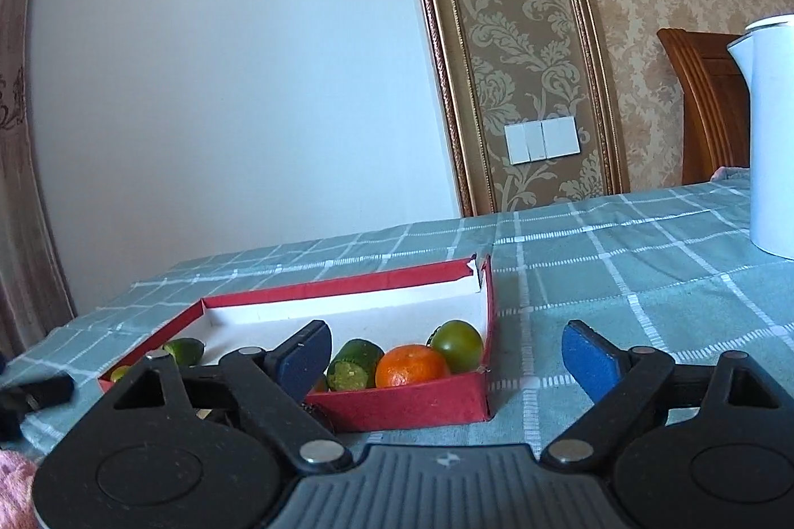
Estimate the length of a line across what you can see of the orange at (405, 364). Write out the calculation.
Physical span: about 4.1 cm
Endpoints: (376, 369), (445, 359)
Span in pixels = sqrt((445 - 376)^2 + (369 - 359)^2) = 70 px
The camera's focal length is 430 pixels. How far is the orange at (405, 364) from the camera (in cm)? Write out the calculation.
Depth = focal length * physical span / span in pixels = 430 * 4.1 / 70 = 25.2 cm
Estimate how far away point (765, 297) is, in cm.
25.9
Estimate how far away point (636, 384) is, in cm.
7.4
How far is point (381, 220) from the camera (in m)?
1.005
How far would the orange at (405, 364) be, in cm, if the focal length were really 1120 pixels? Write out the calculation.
Depth = focal length * physical span / span in pixels = 1120 * 4.1 / 70 = 65.6 cm
